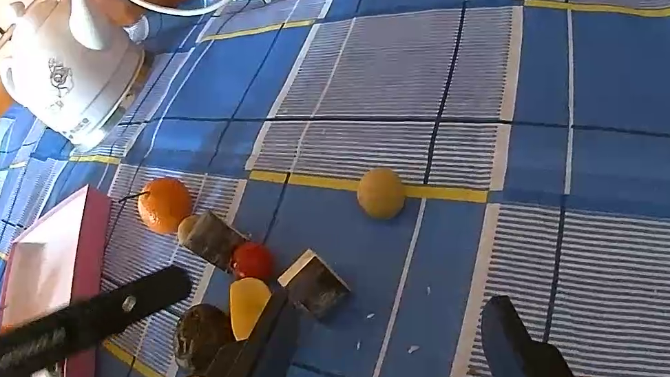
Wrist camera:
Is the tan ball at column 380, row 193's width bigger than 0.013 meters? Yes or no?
yes
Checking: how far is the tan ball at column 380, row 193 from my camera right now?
0.227 meters
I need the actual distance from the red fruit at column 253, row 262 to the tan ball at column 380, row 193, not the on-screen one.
0.082 meters
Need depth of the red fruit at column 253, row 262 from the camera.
0.230 meters
